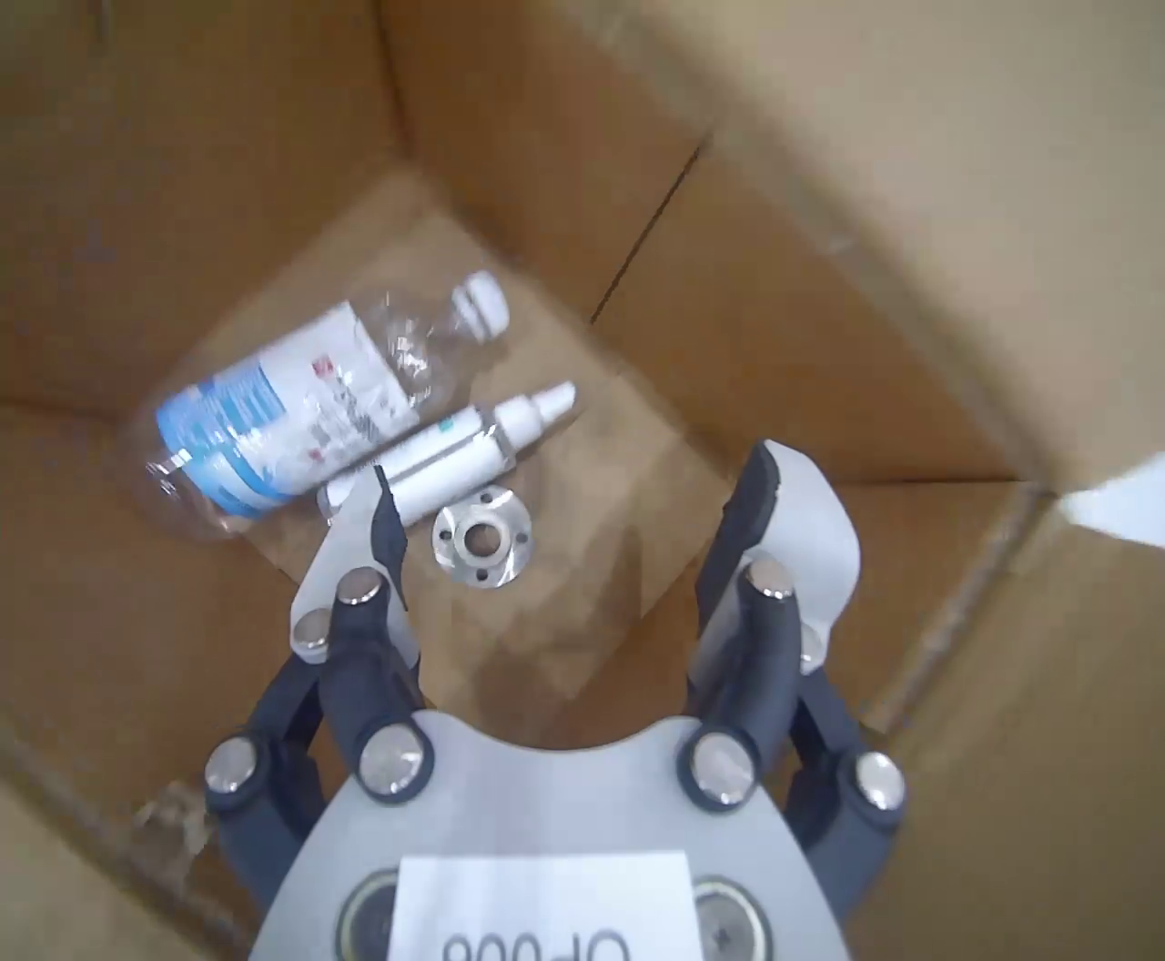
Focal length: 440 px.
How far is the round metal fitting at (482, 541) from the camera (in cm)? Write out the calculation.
Real size ≈ 5.5 cm
Endpoints: (438, 563), (530, 519)
Size in the image = √((530 − 438)² + (563 − 519)²) = 102 px
Depth = focal length × real size / size in the image = 440 × 5.5 / 102 = 23.7 cm
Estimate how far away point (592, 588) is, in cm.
25.9
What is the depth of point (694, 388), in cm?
22.9
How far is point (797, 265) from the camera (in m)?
0.127
